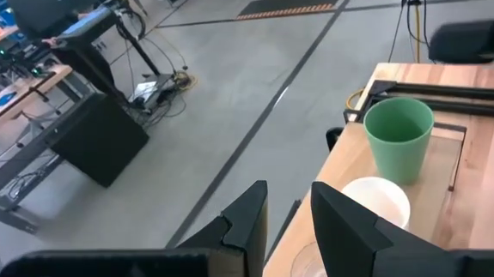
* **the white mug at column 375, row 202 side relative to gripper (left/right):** right
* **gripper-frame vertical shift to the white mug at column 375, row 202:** down: 14.8 centimeters
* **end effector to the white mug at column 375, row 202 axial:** 23.0 centimeters
